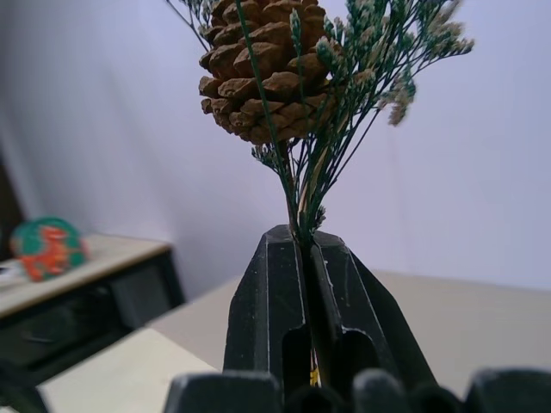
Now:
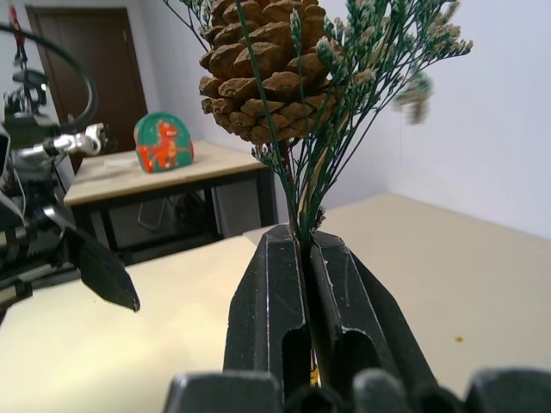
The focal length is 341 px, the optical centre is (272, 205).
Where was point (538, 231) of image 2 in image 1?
[373, 264]
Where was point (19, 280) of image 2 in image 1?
out of view
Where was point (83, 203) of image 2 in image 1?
out of view
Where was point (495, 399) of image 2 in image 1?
on the gripper
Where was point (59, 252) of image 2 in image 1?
out of view
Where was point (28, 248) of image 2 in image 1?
out of view
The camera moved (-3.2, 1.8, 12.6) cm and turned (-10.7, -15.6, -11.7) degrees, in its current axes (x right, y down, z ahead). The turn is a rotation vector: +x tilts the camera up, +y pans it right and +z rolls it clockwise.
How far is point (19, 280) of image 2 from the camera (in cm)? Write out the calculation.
Same point in image 1: out of view, so can't triangulate
Depth ≈ 19.9 cm
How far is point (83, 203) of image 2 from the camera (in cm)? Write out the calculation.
Same point in image 1: out of view, so can't triangulate
Depth ≈ 108.1 cm
